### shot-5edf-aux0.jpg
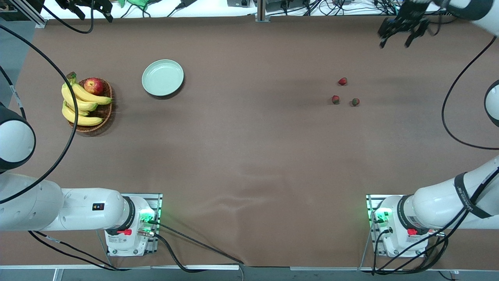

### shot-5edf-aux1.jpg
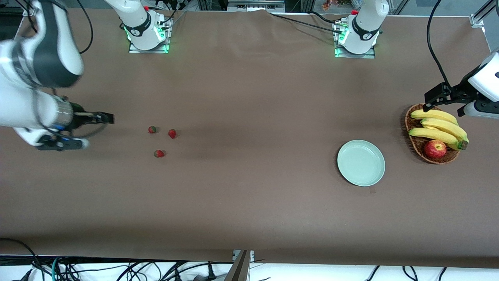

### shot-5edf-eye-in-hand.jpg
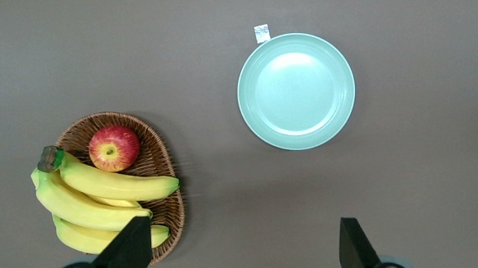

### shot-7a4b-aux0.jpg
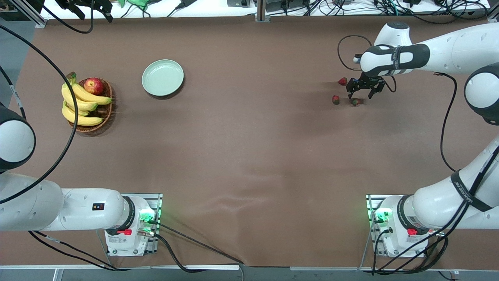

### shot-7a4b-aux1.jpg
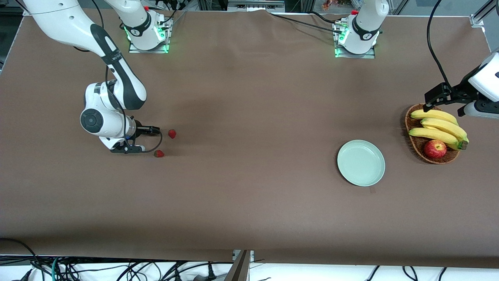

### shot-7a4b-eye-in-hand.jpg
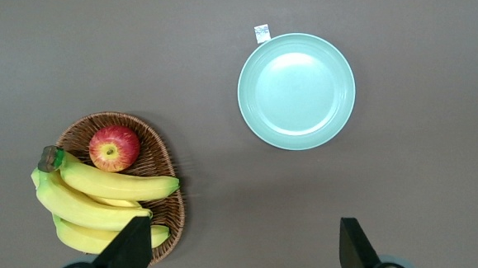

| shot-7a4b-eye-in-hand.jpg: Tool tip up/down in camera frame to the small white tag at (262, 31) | Up. |
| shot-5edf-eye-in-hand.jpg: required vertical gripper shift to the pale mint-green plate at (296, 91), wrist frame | 2 inches up. |
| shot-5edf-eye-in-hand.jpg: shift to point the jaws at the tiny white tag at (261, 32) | 0 inches right, 6 inches up. |
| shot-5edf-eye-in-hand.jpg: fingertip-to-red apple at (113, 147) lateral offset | 9 inches left. |
